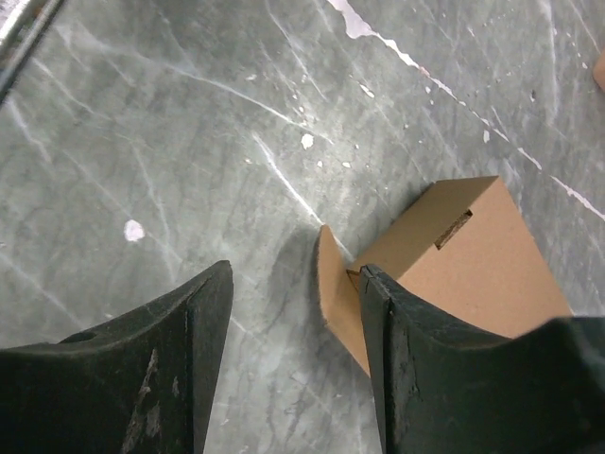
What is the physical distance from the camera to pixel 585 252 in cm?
32.0

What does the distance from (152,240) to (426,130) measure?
185mm

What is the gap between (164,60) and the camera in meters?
0.188

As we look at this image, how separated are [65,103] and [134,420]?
163 millimetres

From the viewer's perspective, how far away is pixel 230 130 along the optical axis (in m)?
0.201

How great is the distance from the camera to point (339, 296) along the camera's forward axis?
8.19 inches

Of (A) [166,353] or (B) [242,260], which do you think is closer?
(A) [166,353]

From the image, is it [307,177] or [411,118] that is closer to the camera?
[307,177]

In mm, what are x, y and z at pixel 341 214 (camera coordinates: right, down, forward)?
(20, -6, 229)

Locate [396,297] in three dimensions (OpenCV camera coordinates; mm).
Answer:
(24, 20, 103)

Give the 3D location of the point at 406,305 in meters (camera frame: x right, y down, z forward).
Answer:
(0.025, 0.021, 0.096)

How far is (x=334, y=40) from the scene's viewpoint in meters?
0.223

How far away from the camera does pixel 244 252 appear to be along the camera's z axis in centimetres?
20.7

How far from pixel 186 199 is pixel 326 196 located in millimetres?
81

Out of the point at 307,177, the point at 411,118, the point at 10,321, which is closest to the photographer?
the point at 10,321

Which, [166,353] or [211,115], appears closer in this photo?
[166,353]

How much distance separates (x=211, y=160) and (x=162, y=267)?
6.1 centimetres

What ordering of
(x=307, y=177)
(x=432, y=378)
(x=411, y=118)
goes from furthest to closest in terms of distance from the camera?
(x=411, y=118) → (x=307, y=177) → (x=432, y=378)

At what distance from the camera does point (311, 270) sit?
22.3cm

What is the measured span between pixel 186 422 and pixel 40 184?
0.138m

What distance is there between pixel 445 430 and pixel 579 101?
0.348 meters

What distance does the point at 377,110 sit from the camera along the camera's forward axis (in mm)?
235

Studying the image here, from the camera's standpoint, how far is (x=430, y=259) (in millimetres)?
190
